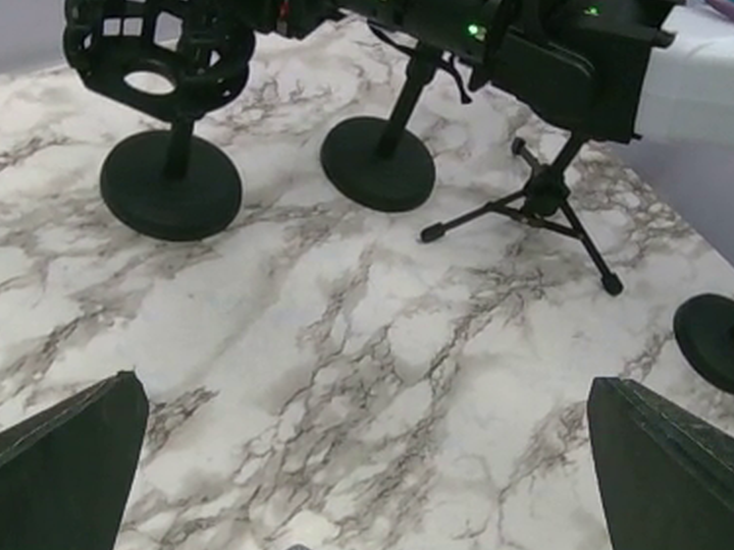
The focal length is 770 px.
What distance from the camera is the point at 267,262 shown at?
619 millimetres

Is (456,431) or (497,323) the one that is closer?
(456,431)

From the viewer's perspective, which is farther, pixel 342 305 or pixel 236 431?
pixel 342 305

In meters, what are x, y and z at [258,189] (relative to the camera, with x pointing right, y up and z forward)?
(-0.092, 0.072, 0.664)

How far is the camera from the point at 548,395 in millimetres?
626

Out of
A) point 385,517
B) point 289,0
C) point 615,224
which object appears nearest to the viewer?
point 289,0

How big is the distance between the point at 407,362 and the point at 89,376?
0.232 metres

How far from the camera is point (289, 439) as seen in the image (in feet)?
1.746

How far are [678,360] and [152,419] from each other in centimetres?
47.0

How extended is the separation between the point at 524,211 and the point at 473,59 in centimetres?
30.9

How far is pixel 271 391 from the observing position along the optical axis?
1.803 feet

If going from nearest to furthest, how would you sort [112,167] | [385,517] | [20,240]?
[385,517] → [20,240] → [112,167]

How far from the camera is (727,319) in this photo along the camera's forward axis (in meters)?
0.733

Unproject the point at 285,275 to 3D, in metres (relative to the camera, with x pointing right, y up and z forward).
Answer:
(-0.064, -0.001, 0.617)

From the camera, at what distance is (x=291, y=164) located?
0.694 meters

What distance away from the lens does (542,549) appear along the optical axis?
1.768ft

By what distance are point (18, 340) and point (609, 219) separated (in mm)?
566

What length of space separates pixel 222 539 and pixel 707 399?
1.479ft

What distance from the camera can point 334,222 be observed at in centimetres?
66.7

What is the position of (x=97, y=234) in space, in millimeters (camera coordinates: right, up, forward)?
(-202, 30, 585)

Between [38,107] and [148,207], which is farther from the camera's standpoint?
[38,107]

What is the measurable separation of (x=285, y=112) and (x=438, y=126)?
162mm

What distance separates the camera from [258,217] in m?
0.645
